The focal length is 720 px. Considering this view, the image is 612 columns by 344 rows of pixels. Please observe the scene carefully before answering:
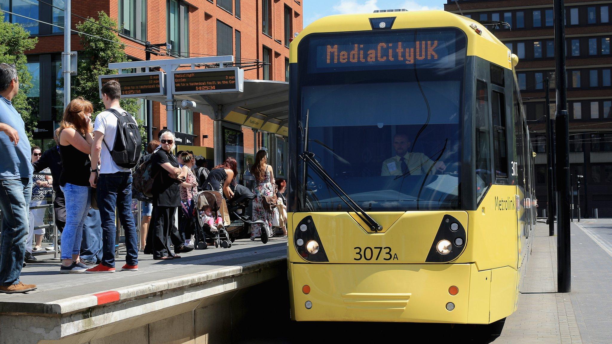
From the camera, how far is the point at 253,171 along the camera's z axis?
43.0 ft

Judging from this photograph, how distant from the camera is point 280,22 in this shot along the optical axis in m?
48.4

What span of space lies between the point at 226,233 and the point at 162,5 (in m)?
25.6

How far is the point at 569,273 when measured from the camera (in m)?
10.9

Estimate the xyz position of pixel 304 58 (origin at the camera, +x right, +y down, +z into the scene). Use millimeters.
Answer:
(-10, -1128, 7098)

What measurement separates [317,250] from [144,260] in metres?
3.01

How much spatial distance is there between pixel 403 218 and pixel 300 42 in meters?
2.06

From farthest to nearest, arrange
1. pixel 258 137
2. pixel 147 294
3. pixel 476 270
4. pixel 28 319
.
1. pixel 258 137
2. pixel 476 270
3. pixel 147 294
4. pixel 28 319

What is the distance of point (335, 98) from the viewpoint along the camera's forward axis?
6977 mm

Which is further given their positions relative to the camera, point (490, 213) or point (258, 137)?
point (258, 137)

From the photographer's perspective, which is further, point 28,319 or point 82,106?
point 82,106

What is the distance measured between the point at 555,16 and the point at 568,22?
73913mm

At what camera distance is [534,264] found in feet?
54.5

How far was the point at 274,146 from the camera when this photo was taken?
52.6 feet

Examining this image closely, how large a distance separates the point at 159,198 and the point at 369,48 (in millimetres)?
3379

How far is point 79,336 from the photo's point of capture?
4.76m

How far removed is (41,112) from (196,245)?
2299 cm

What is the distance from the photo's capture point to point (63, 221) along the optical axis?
8883 mm

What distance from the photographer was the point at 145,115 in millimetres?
33031

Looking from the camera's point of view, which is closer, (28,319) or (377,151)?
(28,319)

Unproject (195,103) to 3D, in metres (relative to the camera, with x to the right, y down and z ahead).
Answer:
(-2.12, -1.31, 13.69)

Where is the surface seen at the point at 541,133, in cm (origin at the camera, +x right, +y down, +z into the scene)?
(2596, -424, 7894)

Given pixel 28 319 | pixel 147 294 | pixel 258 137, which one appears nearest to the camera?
pixel 28 319
